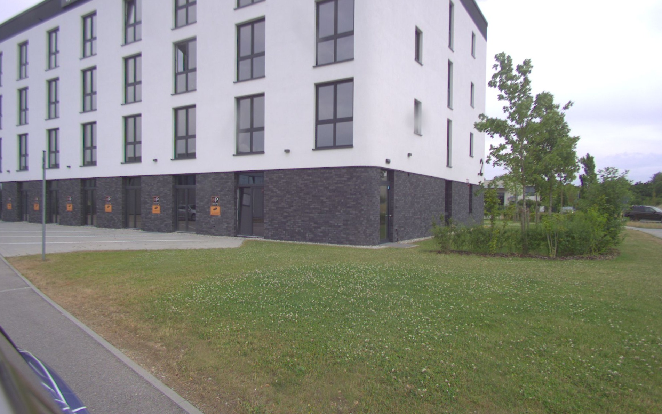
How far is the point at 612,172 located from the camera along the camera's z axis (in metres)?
11.3

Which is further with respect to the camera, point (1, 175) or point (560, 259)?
point (1, 175)

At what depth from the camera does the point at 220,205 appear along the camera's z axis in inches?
623

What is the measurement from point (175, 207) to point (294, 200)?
7.24m

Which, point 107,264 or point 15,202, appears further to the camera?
point 15,202

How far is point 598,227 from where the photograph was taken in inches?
376

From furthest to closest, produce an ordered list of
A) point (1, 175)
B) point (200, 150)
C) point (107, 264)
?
point (1, 175)
point (200, 150)
point (107, 264)

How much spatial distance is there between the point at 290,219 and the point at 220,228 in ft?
12.6

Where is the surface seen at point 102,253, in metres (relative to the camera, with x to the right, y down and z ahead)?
(-7.28, 1.45, 10.97)

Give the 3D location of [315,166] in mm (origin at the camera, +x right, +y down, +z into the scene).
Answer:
(-594, -1519, 13552)

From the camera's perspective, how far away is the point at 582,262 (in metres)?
8.60

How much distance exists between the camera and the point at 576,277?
22.2 feet

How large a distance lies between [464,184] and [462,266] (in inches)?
580

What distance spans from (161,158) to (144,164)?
4.52ft

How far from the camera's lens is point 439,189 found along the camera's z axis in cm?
1807

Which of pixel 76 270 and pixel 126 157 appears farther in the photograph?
pixel 126 157

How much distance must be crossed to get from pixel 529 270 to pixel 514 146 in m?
5.65

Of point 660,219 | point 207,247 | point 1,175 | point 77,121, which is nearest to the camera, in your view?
point 207,247

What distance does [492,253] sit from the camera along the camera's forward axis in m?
9.89

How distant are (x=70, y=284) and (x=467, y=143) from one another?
834 inches

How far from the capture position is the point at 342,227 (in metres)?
13.1

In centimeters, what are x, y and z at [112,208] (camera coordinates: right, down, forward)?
(-1245, 9, 1957)

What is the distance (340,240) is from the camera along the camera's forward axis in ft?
43.0
